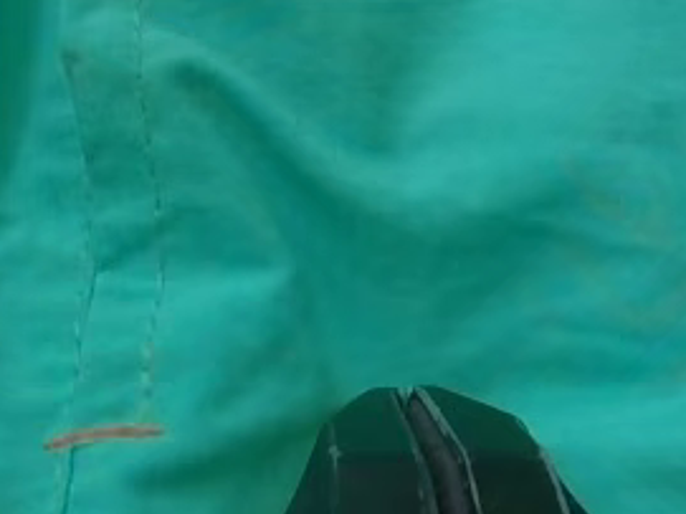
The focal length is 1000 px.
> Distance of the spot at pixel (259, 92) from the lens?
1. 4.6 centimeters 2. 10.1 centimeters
2
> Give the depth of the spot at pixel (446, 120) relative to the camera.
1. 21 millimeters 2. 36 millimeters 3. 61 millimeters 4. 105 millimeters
4
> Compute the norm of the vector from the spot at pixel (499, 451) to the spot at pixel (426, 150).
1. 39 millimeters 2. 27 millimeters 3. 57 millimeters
1
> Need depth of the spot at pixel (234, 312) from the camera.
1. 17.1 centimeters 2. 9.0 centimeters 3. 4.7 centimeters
2
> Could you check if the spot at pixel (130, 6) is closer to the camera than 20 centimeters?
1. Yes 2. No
1
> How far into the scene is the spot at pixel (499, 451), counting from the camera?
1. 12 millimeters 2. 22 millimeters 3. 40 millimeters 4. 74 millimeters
4
